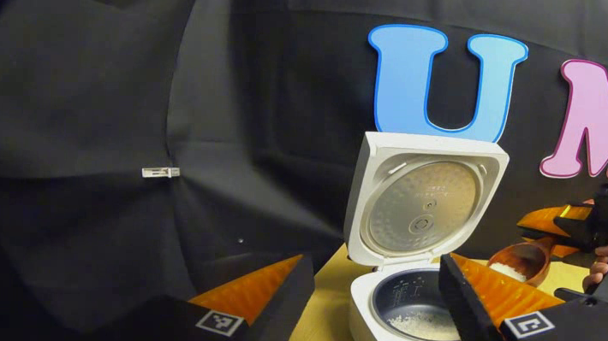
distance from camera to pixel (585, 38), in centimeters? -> 28.0
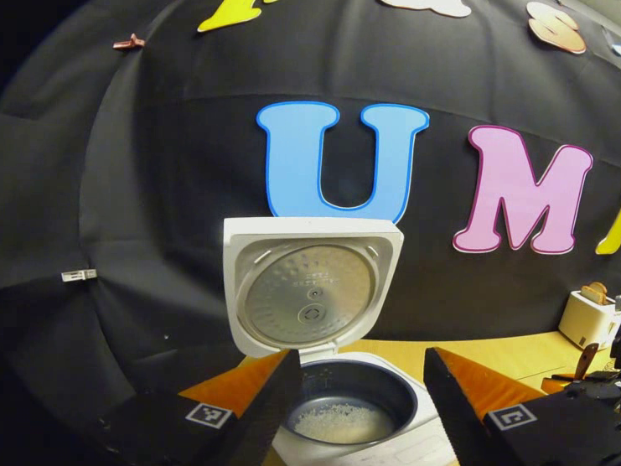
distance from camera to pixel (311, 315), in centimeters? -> 38.6
